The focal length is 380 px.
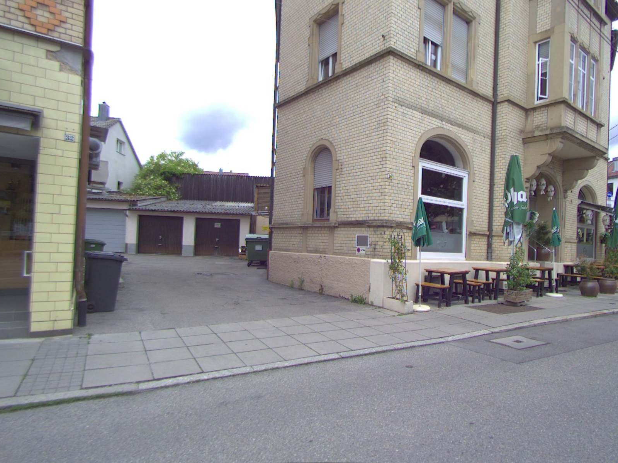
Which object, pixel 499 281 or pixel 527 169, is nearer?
pixel 499 281

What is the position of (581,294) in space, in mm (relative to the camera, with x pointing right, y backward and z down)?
(7581, -10267, 1679)

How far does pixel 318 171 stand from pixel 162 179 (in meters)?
20.2

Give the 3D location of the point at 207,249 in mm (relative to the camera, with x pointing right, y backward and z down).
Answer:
(-5814, -22294, 986)

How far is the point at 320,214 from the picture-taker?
11.2m

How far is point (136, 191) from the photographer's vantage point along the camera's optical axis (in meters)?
27.0

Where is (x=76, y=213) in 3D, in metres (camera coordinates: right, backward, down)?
(-3.42, -5.75, -0.25)

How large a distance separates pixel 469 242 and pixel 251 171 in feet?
67.5

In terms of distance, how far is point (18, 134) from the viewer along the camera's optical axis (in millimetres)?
5258

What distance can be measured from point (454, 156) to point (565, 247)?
663 cm

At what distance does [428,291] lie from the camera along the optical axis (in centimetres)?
907

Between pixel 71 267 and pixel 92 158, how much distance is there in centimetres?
403

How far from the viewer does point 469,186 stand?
34.5 ft

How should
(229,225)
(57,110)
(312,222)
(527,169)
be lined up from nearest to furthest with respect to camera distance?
1. (57,110)
2. (312,222)
3. (527,169)
4. (229,225)

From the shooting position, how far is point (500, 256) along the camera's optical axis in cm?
1086

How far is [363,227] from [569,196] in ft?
32.0

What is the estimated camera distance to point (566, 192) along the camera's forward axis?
13.6 metres

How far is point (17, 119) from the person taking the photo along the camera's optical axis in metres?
4.96

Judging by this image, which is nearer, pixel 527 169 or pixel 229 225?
pixel 527 169

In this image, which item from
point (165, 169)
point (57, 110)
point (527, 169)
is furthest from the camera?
point (165, 169)

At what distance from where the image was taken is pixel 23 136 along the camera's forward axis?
5.43m

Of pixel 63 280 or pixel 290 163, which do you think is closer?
pixel 63 280

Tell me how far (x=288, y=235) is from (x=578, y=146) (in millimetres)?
9527
